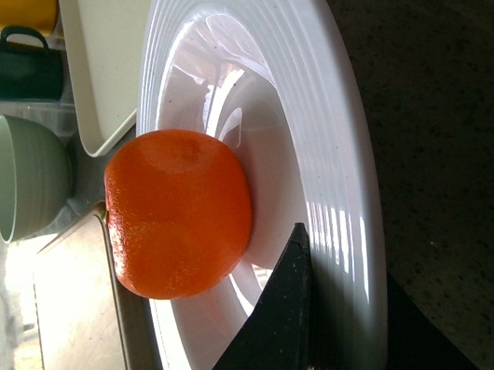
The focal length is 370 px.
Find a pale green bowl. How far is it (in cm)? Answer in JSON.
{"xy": [34, 164], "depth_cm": 38.6}
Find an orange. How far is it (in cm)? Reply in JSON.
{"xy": [179, 199], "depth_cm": 14.2}
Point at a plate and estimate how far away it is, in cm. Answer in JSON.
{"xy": [245, 64], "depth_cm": 15.1}
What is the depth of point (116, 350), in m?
0.293
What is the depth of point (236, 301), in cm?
17.3
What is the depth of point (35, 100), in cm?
44.5
